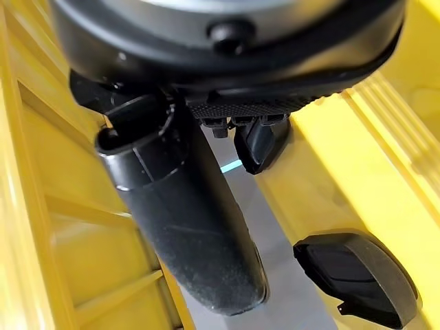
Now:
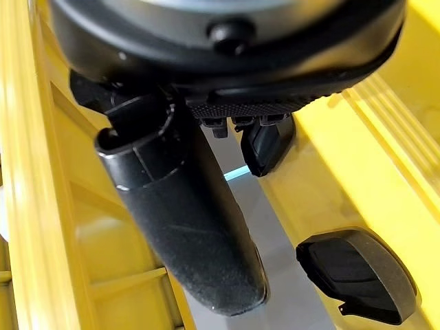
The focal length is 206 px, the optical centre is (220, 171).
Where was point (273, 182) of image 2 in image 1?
[269, 180]
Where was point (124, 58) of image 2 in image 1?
on the gripper
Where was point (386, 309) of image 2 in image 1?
[386, 310]
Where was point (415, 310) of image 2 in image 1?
[416, 314]
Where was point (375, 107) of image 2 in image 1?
[375, 106]
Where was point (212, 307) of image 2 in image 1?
on the gripper
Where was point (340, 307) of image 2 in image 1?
[339, 307]
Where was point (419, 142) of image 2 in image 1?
[422, 144]
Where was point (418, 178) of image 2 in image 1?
[422, 183]
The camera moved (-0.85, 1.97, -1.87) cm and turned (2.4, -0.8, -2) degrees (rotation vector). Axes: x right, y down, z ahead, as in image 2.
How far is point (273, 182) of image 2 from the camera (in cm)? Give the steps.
Same point in image 1: (269, 180)
Lens distortion: small
Without the rotation = (269, 180) rotated by (-2.4, 0.8, 2) degrees = (272, 190)
Parallax in y = 190 - 182 = 8 px, too small to triangulate
Depth ≈ 54.2 cm
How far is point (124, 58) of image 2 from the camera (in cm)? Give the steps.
Same point in image 1: it moves with the camera, so can't triangulate
Depth ≈ 4.7 cm
